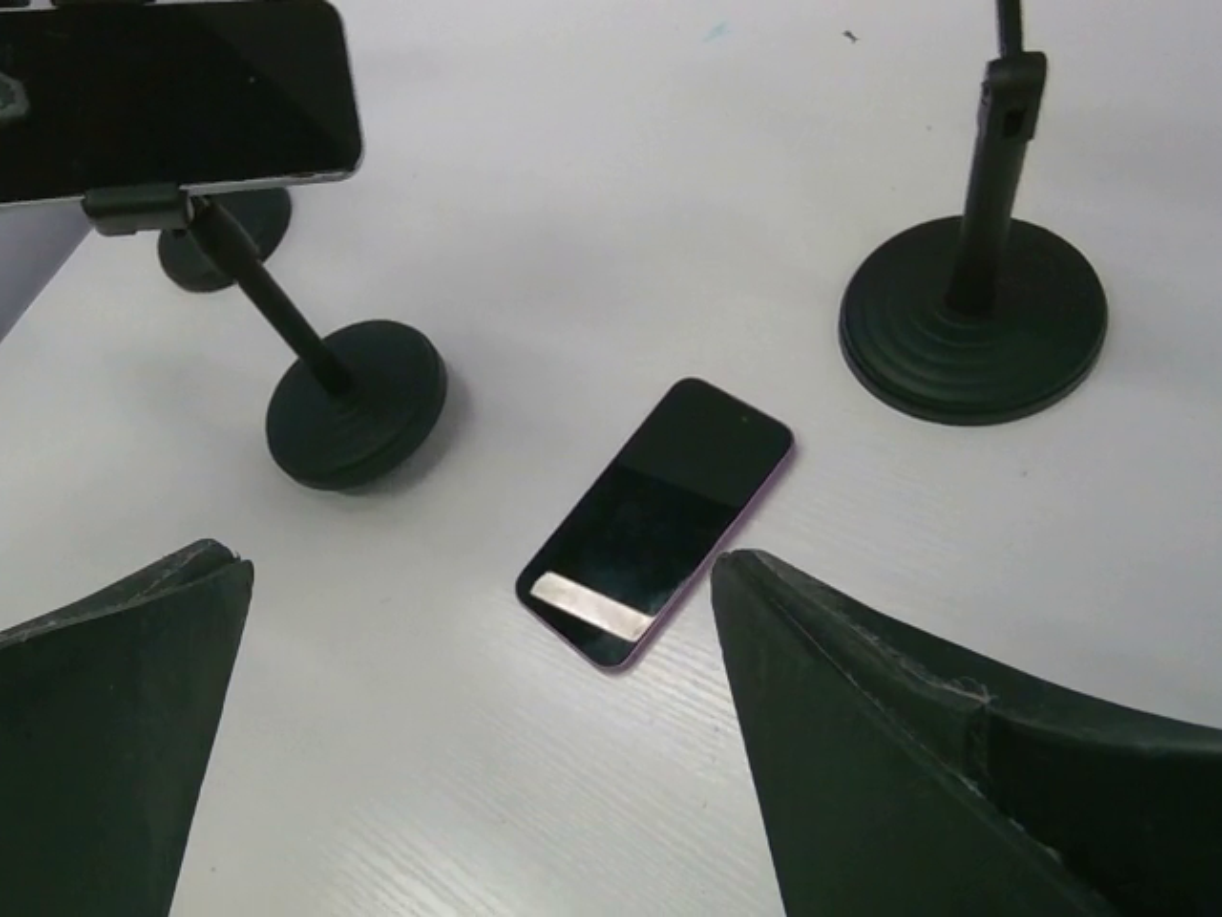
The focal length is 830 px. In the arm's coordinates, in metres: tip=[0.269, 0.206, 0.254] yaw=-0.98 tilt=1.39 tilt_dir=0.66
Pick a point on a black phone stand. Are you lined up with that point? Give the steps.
Black phone stand: at (359, 396)
Where the gripper would land, going straight down: (692, 758)
Error right in the image ≈ -0.155 m
Error up in the image ≈ 0.194 m
Image right, in the arm's axes = (cos(yaw), sin(yaw)) = (cos(-0.98), sin(-0.98)) = (0.557, -0.830)
Image up, in the arm's axes = (-sin(yaw), cos(yaw)) = (0.830, 0.557)
Move = error right * image right + error up * image up = -0.155 * (0.557, -0.830) + 0.194 * (0.830, 0.557) = (0.075, 0.237) m
Target = tip + move = (0.269, 0.206) + (0.075, 0.237) = (0.344, 0.443) m
Length of the move = sqrt(0.075^2 + 0.237^2) = 0.249 m
Lined up (within 0.02 m)? 0.249 >= 0.02, so no
